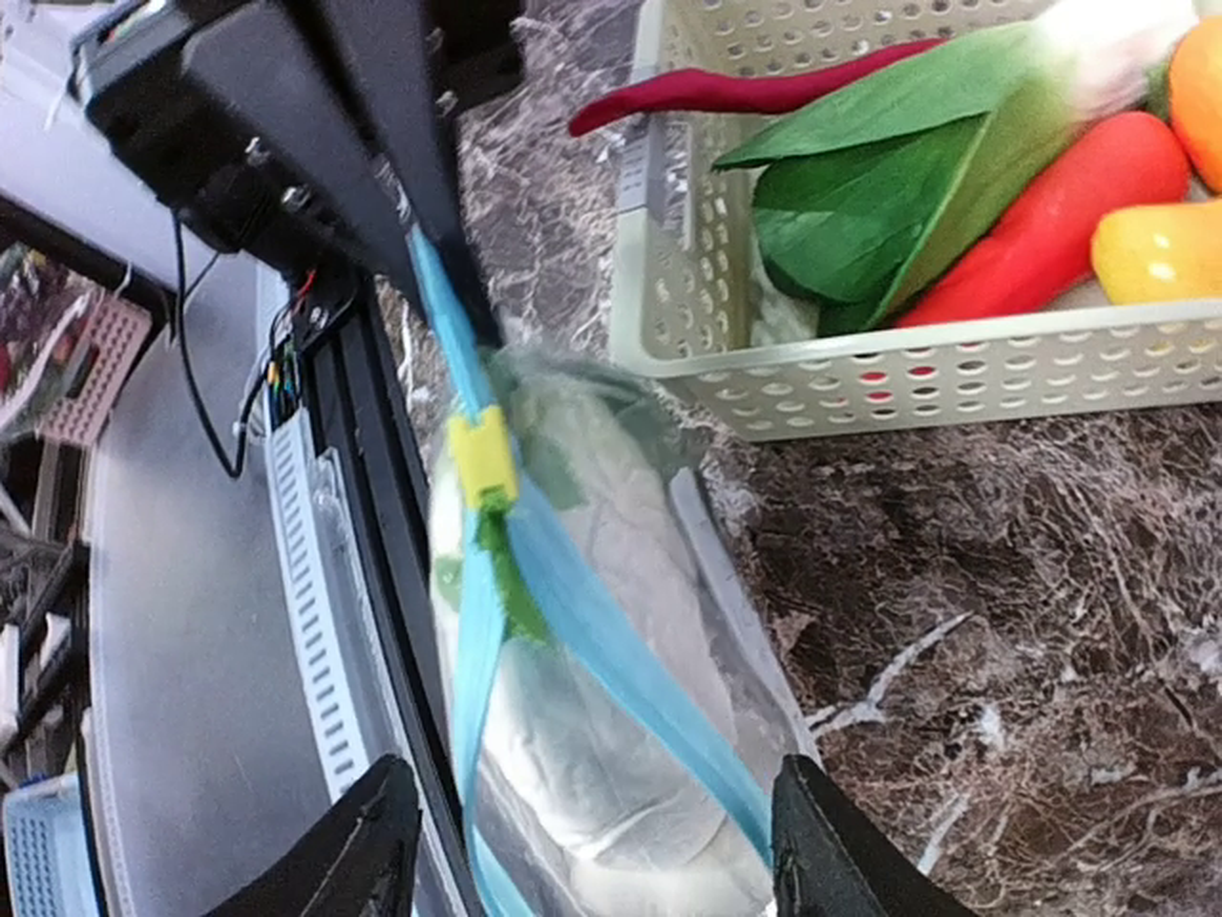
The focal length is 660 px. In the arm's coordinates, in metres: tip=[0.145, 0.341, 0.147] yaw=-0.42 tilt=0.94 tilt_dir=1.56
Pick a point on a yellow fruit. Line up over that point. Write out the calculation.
Yellow fruit: at (1138, 234)
Where the gripper would land: (603, 790)
Error right in the image: about 0.148 m
Error up in the image: about 0.133 m
Image right, in the arm's axes = (cos(yaw), sin(yaw)) = (cos(-0.42), sin(-0.42)) = (0.913, -0.408)
Image up, in the arm's axes = (-sin(yaw), cos(yaw)) = (0.408, 0.913)
Move = error right * image right + error up * image up = 0.148 * (0.913, -0.408) + 0.133 * (0.408, 0.913) = (0.189, 0.061) m
Goal = tip + move = (0.145, 0.341) + (0.189, 0.061) = (0.334, 0.402) m
Length of the move = sqrt(0.189^2 + 0.061^2) = 0.199 m
Lined up already (within 0.02 m)? 0.199 >= 0.02, so no
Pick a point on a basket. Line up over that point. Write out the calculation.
Basket: at (680, 310)
Where the gripper would land: (603, 790)
Error right in the image: about -0.012 m (measured parallel to the ground, though from here the point appears right of the landing spot)
Error up in the image: about 0.142 m
Image right, in the arm's axes = (cos(yaw), sin(yaw)) = (cos(-0.42), sin(-0.42)) = (0.913, -0.408)
Image up, in the arm's axes = (-sin(yaw), cos(yaw)) = (0.408, 0.913)
Move = error right * image right + error up * image up = -0.012 * (0.913, -0.408) + 0.142 * (0.408, 0.913) = (0.047, 0.135) m
Goal = tip + move = (0.145, 0.341) + (0.047, 0.135) = (0.192, 0.476) m
Length of the move = sqrt(0.047^2 + 0.135^2) = 0.143 m
Lined up already (within 0.02 m)? 0.143 >= 0.02, so no
